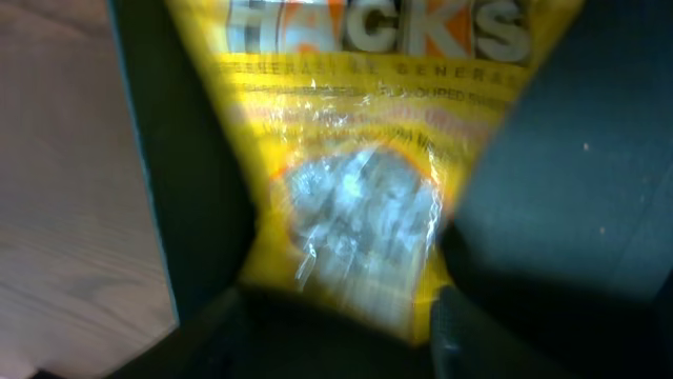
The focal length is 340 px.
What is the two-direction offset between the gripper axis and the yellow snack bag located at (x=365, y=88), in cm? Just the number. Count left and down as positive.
(-1.0, -5.4)
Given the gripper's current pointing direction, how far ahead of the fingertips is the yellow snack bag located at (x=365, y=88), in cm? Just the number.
4.4
